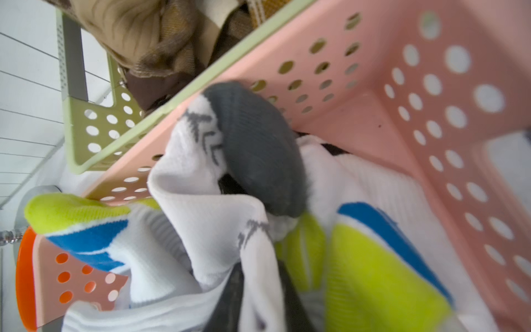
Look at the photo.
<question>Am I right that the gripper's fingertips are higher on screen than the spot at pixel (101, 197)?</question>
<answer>no</answer>
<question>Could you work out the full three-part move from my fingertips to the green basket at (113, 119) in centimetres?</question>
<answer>left: 13 cm / up: 5 cm / forward: 11 cm</answer>
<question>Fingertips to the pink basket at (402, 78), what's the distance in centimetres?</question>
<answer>~12 cm</answer>
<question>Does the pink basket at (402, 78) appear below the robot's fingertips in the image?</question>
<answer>no</answer>
